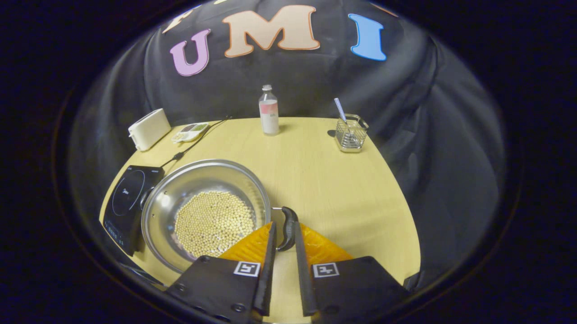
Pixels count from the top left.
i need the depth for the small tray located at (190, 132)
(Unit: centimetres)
The estimated depth of the small tray located at (190, 132) from the camera is 51.2 centimetres.
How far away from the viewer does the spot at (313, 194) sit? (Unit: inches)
Along the camera's viewing axis, the spot at (313, 194) is 12.2 inches out.
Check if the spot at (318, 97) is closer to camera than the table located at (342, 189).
nope
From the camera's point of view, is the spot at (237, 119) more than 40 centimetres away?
yep
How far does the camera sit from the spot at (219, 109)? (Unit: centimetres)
From the viewpoint of this photo, the spot at (219, 109) is 61.0 centimetres away.
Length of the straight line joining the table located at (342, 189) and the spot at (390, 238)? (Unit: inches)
In the real scene, the table located at (342, 189) and the spot at (390, 238) are separated by 6.8 inches, point to point.
